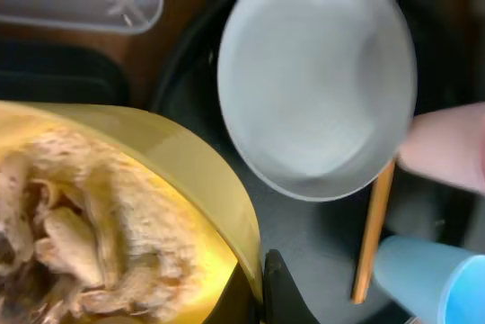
How much left-right adjustment before the fingers are lined up with the pink cup located at (470, 145)? No need to be exact. Spell it out. Answer: right sixteen centimetres
Give the along-axis distance from the fingertip plane to the pink cup located at (470, 145). No need to be exact. Spell it out. Answer: thirteen centimetres
